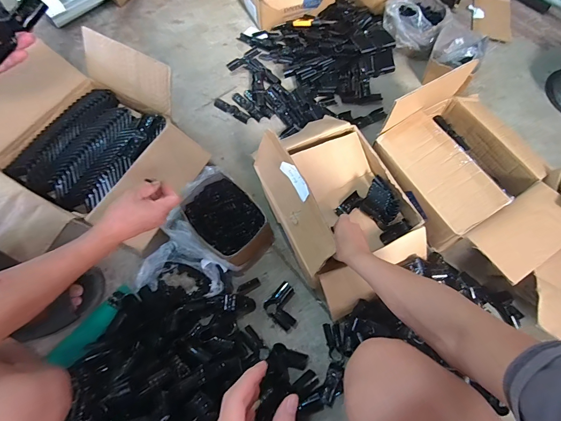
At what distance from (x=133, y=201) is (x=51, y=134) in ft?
1.52

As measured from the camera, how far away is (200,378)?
62.9 centimetres

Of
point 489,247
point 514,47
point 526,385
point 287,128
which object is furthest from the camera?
point 514,47

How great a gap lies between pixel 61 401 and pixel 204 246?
36.2cm

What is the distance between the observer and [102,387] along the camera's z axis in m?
0.64

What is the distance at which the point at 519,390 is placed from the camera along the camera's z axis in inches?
11.55

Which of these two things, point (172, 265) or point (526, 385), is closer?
point (526, 385)

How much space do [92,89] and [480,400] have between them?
107.4 centimetres

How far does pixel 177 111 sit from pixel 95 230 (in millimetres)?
583

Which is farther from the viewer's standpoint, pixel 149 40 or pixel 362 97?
pixel 149 40

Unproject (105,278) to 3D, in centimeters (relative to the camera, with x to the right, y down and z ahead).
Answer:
(-41.2, 15.9, 81.9)

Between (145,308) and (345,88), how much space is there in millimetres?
820

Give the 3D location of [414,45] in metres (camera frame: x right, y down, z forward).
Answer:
(0.444, -0.545, 1.003)

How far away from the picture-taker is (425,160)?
73.7cm

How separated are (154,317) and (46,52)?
69.5 centimetres

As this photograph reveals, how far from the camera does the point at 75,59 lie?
1061mm

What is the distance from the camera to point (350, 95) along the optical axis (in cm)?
98.6

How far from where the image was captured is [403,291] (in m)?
0.48

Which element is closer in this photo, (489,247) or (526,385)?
(526,385)

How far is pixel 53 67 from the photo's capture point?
0.84 m

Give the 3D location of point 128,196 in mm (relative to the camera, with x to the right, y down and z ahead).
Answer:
(-260, -26, 581)

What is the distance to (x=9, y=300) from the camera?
45.8 cm

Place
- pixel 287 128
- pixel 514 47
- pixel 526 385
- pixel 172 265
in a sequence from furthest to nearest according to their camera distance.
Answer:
pixel 514 47 → pixel 287 128 → pixel 172 265 → pixel 526 385
